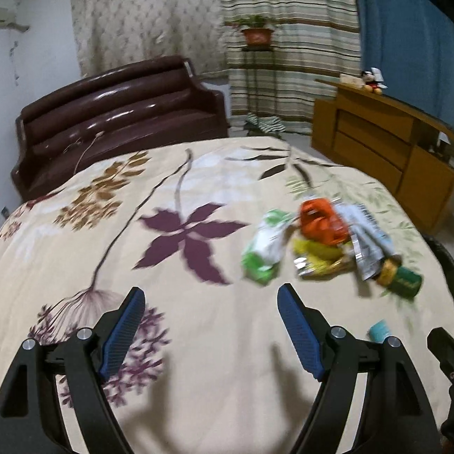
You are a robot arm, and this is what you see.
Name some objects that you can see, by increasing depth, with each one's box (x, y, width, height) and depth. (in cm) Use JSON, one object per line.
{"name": "green white snack package", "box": [242, 209, 53, 76], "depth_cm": 18.3}
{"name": "yellow snack package", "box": [293, 239, 60, 38], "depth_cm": 18.5}
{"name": "orange plastic package", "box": [300, 198, 49, 48], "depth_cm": 19.3}
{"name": "brown leather sofa", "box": [11, 56, 217, 145], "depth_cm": 173.9}

